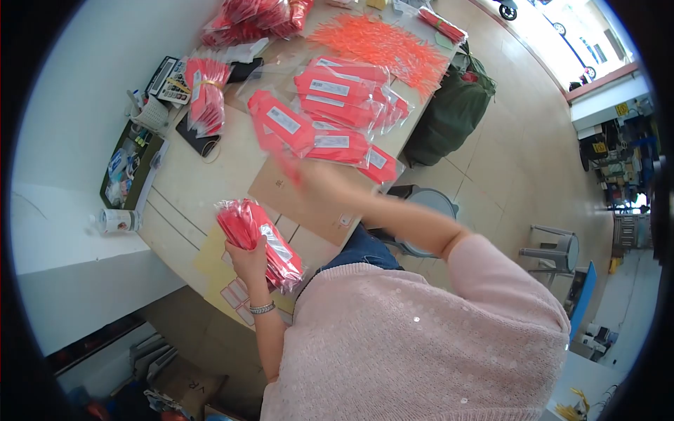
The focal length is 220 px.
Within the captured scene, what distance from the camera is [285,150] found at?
1.621 ft

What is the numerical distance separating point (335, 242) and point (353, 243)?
0.320ft

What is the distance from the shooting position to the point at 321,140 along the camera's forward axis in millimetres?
496

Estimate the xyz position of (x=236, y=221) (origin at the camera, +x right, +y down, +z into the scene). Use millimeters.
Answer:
(-217, 23, 413)

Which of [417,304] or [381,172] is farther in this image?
[381,172]

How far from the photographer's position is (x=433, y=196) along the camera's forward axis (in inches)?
34.11

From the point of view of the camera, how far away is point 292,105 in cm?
49.4

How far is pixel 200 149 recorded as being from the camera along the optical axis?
1.557ft

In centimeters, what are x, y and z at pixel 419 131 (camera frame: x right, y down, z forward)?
(41.5, -41.8, 102.4)

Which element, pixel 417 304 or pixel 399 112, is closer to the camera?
pixel 417 304

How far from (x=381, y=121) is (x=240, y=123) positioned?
367 mm

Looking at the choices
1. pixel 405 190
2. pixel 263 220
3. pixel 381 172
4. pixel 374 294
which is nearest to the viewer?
pixel 374 294

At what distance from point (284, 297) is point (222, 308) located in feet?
0.60

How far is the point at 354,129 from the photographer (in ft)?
1.62

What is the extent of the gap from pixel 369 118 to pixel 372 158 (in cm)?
10.1

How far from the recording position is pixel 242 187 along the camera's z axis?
49.1 centimetres

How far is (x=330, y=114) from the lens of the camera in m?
0.49

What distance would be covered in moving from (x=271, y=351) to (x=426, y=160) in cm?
123.3

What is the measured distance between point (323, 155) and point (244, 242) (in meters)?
0.27

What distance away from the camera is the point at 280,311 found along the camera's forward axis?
50.3 centimetres

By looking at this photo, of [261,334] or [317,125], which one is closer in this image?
[261,334]

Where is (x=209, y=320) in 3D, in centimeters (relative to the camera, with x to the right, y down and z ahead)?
(-97.1, 81.1, 122.0)

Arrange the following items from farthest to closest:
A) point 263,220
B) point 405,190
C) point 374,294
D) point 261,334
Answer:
point 405,190
point 263,220
point 261,334
point 374,294
